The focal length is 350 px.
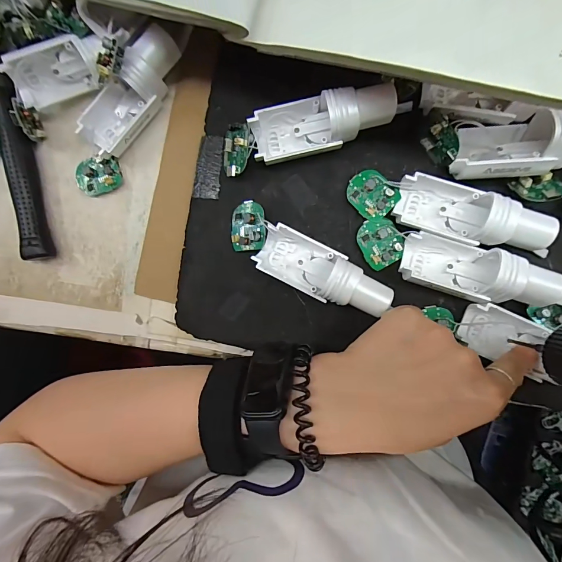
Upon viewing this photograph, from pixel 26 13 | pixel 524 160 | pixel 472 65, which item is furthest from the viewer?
pixel 26 13

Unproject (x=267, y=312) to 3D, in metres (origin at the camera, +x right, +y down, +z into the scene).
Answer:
(-0.010, 0.023, 0.257)

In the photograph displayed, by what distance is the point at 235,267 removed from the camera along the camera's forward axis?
25.9 cm

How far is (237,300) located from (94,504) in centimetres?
15.0

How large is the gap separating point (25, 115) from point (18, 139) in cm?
2.6

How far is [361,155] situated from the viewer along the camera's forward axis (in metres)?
0.25

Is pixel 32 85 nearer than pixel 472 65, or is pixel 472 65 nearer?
pixel 472 65

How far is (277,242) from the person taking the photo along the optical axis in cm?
25.1

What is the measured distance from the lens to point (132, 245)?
0.27 m

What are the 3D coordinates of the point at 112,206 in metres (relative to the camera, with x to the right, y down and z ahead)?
(-0.131, -0.058, 0.271)

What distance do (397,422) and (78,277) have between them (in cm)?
25.1

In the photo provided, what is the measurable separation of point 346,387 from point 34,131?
0.29m

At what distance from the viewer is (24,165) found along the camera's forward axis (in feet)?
0.87

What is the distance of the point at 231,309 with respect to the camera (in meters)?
0.26

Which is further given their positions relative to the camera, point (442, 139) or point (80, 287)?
point (80, 287)

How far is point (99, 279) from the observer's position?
27.3 centimetres

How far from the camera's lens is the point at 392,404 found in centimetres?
18.2

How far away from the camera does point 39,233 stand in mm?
266

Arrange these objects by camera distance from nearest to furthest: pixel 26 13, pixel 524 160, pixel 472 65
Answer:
pixel 472 65 < pixel 524 160 < pixel 26 13

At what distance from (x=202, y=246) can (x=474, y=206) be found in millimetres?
192

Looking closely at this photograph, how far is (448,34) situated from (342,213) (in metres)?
0.12

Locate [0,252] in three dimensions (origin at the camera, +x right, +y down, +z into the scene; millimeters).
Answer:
(-222, -22, 277)

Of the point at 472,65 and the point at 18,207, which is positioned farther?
the point at 18,207
